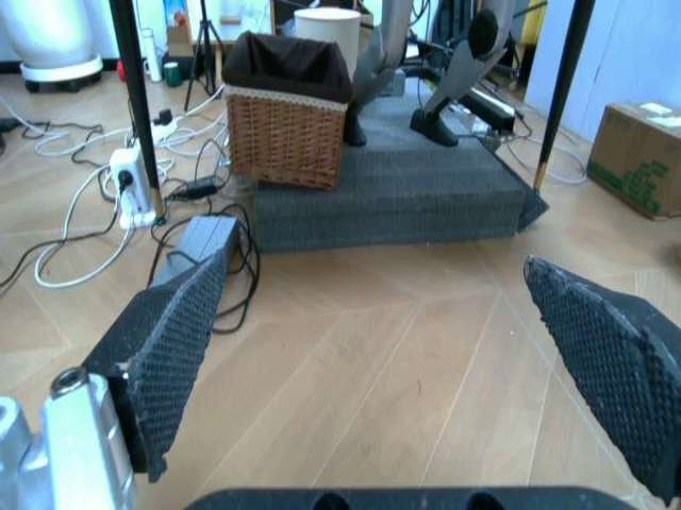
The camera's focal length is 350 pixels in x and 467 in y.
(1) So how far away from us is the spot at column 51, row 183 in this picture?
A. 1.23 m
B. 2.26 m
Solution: A
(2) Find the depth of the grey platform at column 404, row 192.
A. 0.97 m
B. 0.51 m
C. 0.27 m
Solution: A
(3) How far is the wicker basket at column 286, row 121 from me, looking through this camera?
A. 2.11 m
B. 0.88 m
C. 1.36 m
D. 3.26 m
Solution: B
